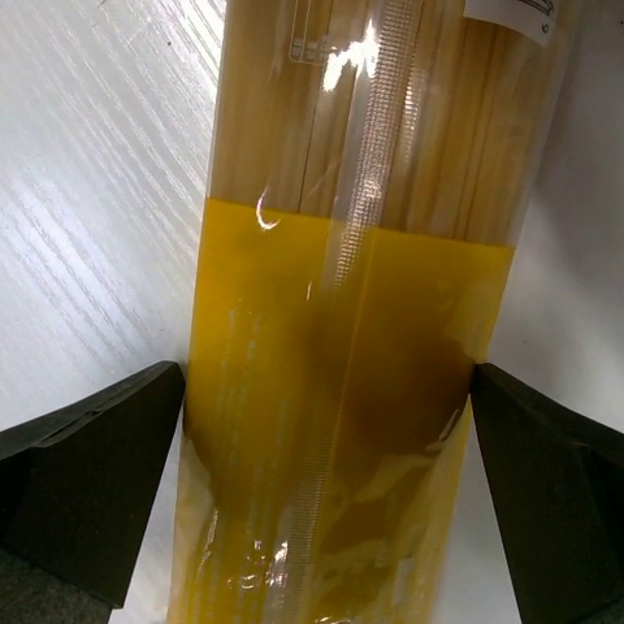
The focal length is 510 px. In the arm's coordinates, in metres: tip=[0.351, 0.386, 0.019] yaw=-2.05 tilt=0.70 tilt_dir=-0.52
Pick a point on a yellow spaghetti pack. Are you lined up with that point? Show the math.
Yellow spaghetti pack: pixel (380, 129)
Where the gripper would land if lowered straight down: (324, 373)
Error right in the image ≈ 0.013 m
Error up in the image ≈ 0.064 m
Image right, in the arm's axes = (cos(yaw), sin(yaw)) = (cos(-2.05), sin(-2.05)) = (-0.461, -0.887)
Image up, in the arm's axes = (-sin(yaw), cos(yaw)) = (0.887, -0.461)
Move = error right * image right + error up * image up = 0.013 * (-0.461, -0.887) + 0.064 * (0.887, -0.461) = (0.051, -0.041) m
Goal = tip + move = (0.351, 0.386) + (0.051, -0.041) = (0.402, 0.345) m
Length of the move = sqrt(0.051^2 + (-0.041)^2) = 0.065 m
Lined up (within 0.02 m)? 0.065 >= 0.02, so no
